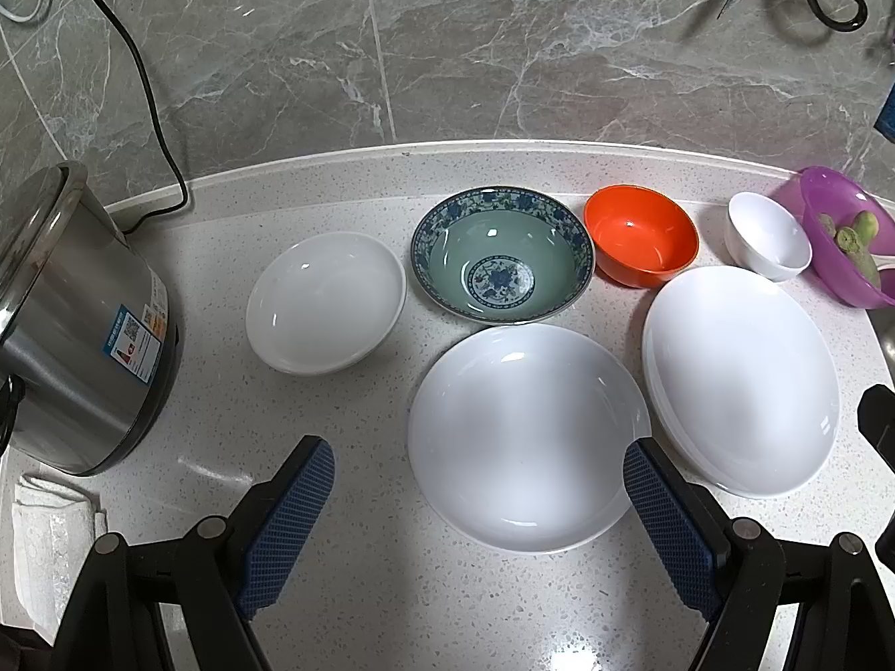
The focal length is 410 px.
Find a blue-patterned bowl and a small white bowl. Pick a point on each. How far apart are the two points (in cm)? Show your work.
Blue-patterned bowl: at (500, 253), depth: about 37.5 cm
Small white bowl: at (767, 237), depth: about 37.9 cm
Offset across the image: about 31.0 cm
Depth offset = 37.9 - 37.5 = 0.4 cm
Straight-line distance = sqrt(offset across the image^2 + depth offset^2) = sqrt(31.0^2 + 0.4^2) = 31.0 cm
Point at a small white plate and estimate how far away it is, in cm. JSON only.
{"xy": [327, 303], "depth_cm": 35.1}
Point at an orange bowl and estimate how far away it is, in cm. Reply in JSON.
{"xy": [640, 233], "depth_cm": 39.2}
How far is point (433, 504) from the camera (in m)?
0.255
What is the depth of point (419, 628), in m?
0.221
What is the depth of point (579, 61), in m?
0.303
